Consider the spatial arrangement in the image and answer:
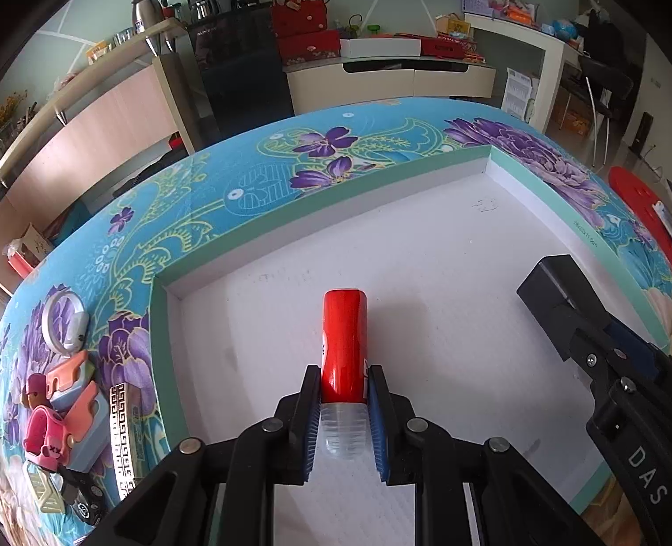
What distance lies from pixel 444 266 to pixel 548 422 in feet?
0.378

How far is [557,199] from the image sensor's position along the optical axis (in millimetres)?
158

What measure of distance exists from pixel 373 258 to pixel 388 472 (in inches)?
5.08

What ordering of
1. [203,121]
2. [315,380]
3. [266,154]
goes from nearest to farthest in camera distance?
[315,380] → [266,154] → [203,121]

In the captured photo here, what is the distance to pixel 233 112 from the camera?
958mm

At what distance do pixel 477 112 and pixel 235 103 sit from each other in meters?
1.005

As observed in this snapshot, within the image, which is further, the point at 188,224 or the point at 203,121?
the point at 203,121

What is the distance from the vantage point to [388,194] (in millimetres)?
193

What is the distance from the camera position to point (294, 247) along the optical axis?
0.182 m

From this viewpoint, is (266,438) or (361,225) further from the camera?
(361,225)

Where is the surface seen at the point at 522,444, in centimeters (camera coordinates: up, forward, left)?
(-8.4, 9.3, -9.6)

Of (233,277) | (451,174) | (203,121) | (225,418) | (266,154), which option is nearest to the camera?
(225,418)

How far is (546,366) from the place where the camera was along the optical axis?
114 millimetres

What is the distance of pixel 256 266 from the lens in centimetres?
17.7

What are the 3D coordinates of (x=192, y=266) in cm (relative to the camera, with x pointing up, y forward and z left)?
(0.6, 15.9, 9.3)

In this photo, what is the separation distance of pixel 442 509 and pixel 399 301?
11.8 centimetres

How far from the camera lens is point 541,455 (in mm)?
86

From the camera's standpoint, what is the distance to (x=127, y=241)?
0.217 meters

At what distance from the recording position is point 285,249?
0.182 m

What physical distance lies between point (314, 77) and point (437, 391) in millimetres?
1275

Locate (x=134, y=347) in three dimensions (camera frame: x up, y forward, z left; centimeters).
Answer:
(-5.1, 15.5, 15.0)

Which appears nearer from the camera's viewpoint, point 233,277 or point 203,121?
point 233,277

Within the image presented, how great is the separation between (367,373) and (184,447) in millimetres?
76
